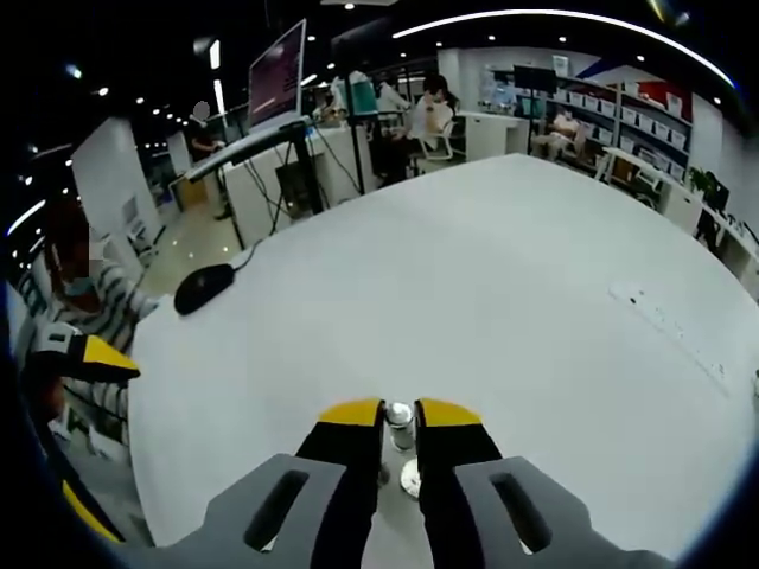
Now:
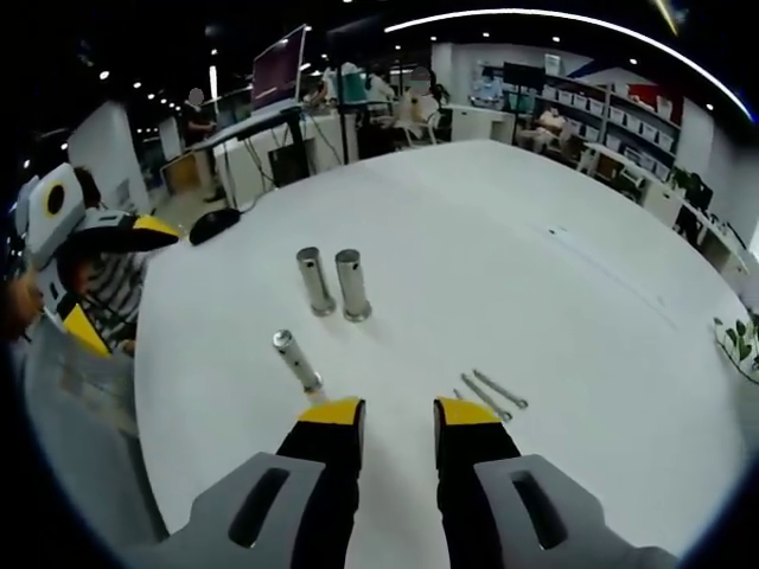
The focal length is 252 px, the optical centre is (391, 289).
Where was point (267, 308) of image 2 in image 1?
hidden
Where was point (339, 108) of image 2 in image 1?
[349, 119]
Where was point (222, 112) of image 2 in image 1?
[230, 126]
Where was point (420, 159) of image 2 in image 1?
[456, 185]
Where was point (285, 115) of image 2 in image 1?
[284, 132]
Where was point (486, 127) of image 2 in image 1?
[501, 134]
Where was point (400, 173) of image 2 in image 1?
[437, 208]
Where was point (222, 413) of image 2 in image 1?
out of view
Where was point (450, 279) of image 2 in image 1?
[538, 412]
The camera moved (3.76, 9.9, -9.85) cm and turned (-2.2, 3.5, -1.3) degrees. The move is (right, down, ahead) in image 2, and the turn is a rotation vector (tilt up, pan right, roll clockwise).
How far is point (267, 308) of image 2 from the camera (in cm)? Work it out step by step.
In image 1: hidden, so can't triangulate
Depth by eye ~ 23.4 cm
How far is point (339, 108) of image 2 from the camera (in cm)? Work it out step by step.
In image 1: (349, 119)
Lens distortion: too large to triangulate
Depth by eye ~ 142.2 cm
